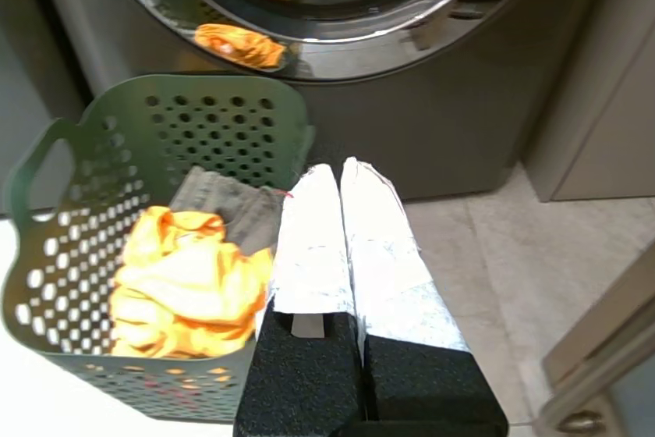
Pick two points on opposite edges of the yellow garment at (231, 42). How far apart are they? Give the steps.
Actual size ≈ 10.8 cm
Opposite edges: (195, 32), (281, 57)
Apparent size = √((281 − 195)² + (57 − 32)²) = 90 px
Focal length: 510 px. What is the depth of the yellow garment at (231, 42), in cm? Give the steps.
Distance = focal length × actual size / apparent size = 510 × 10.8 / 90 = 61.2 cm
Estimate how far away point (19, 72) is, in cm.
68.3
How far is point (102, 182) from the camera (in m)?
0.650
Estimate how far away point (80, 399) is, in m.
0.702
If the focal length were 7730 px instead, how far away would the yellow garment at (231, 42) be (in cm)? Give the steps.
Distance = focal length × actual size / apparent size = 7730 × 10.8 / 90 = 927.6 cm
